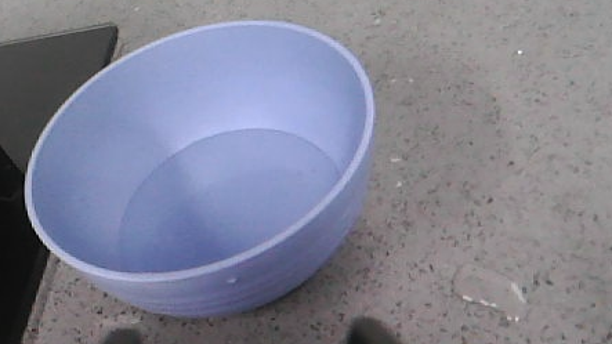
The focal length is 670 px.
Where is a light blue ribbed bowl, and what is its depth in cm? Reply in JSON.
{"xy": [196, 178], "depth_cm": 34.5}
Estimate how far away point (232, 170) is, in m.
0.343
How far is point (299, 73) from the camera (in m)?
0.322
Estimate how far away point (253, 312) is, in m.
0.300
